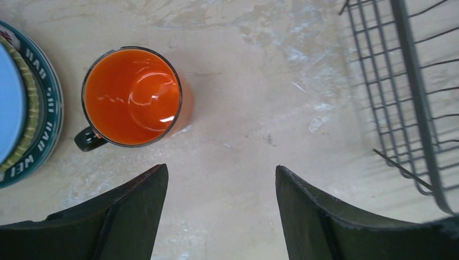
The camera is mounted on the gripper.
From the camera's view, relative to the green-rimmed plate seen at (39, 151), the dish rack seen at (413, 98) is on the right.
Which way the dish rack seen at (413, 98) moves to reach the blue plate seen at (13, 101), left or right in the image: left.
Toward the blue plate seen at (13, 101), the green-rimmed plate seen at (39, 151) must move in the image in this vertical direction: up.
